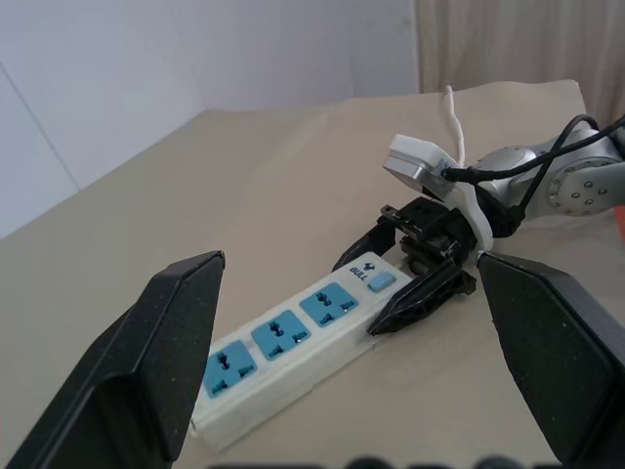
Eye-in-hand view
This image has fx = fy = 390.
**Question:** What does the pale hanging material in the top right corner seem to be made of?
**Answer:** fabric

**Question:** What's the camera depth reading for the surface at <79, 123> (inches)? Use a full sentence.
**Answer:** The distance between the lens and the surface at <79, 123> is 26.8 in.

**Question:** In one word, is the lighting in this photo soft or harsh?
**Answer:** soft

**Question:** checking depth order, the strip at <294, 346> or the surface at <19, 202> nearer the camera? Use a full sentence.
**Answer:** In the comparison between the strip at <294, 346> and the surface at <19, 202>, the closer to the camera is the strip at <294, 346>.

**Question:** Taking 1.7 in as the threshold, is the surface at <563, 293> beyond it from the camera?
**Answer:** Yes.

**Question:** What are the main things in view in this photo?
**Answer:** power strip, robot arm, black grippers, table, curtain

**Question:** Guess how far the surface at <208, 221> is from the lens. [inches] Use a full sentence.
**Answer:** From the lens, the surface at <208, 221> is about 20.2 in away.

